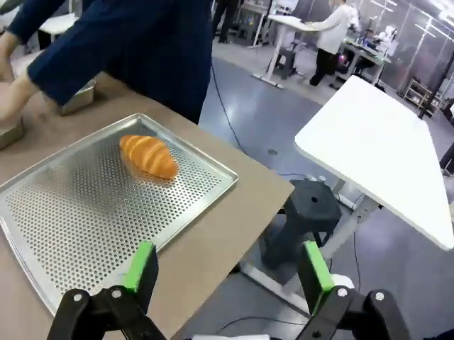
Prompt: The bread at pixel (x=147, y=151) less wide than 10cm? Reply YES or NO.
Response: YES

